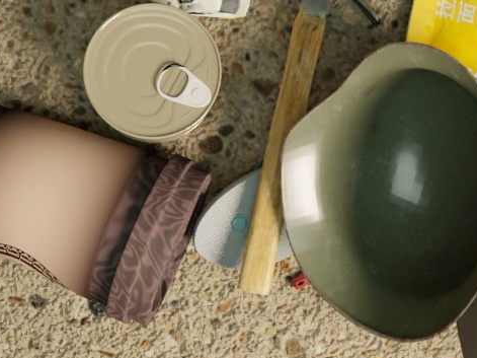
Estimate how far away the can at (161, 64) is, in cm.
89.9
